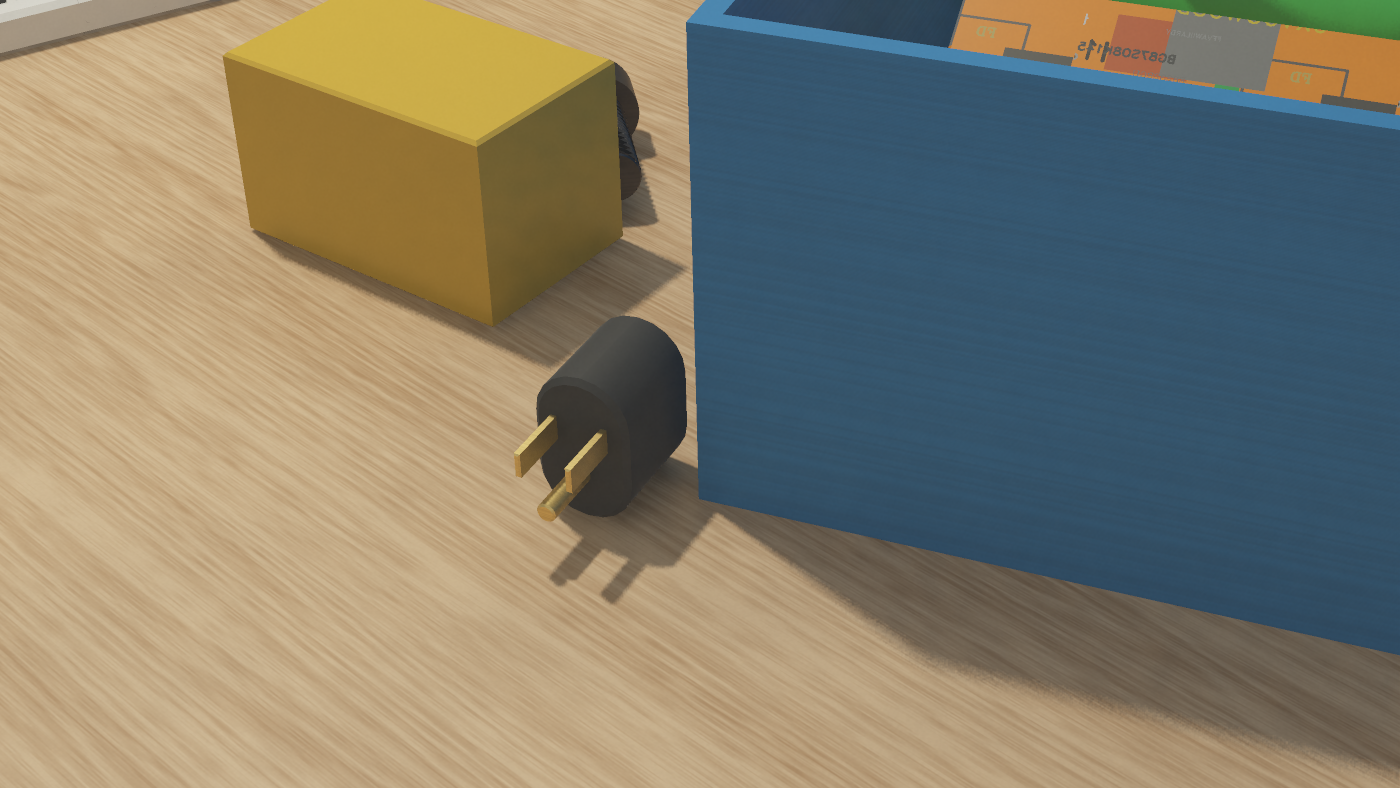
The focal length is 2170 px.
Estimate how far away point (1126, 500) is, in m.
0.456
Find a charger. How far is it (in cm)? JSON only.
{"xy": [608, 419], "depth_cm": 47.5}
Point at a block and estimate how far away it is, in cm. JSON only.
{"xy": [429, 149], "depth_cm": 53.9}
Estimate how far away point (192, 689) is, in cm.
45.1
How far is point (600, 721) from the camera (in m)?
0.441
